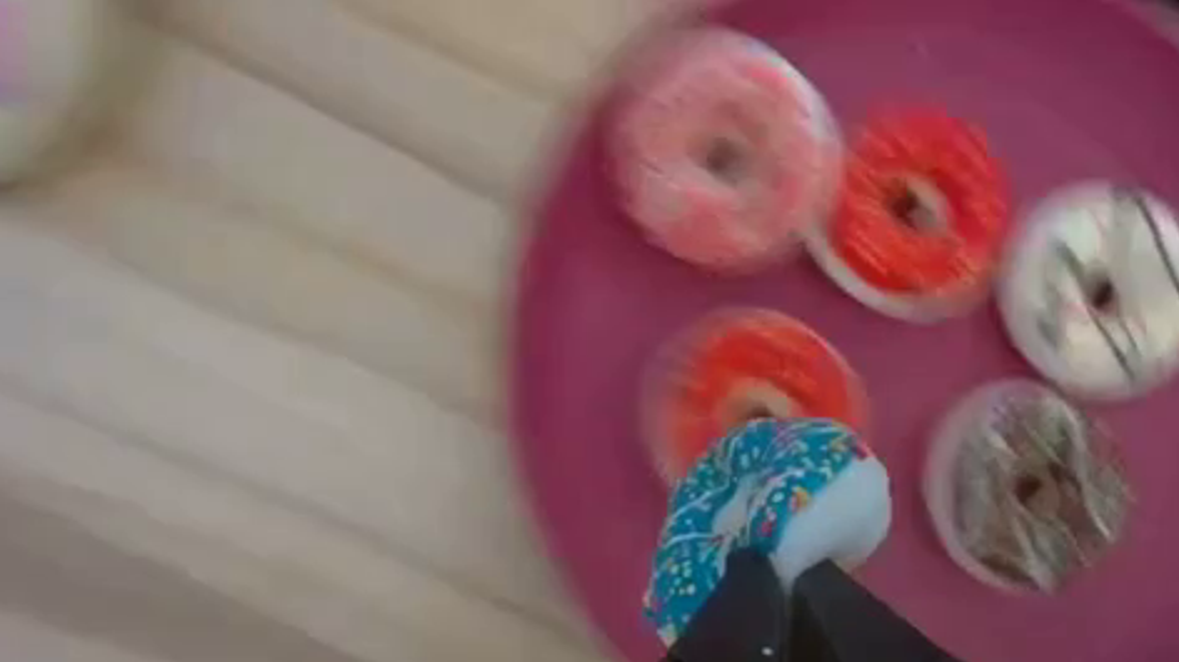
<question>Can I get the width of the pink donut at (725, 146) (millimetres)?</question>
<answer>52</answer>
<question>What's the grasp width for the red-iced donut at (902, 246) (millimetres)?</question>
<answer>40</answer>
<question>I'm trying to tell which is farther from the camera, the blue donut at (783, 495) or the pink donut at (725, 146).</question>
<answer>pink donut</answer>
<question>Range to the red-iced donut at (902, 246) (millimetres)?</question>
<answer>191</answer>
